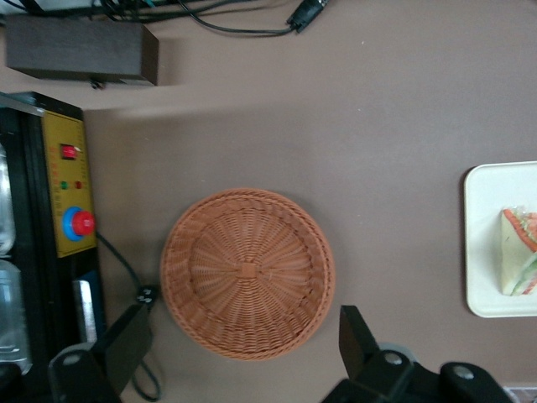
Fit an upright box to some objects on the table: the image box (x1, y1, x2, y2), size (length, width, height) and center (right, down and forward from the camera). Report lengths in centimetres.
- black rectangular box: [6, 15, 159, 85], [22.7, 8.6, 7.2], [-30.5, -24.7, 55.7] cm
- brown wicker basket: [161, 189, 335, 360], [28.3, 28.1, 5.8], [-3.5, 12.3, 56.5] cm

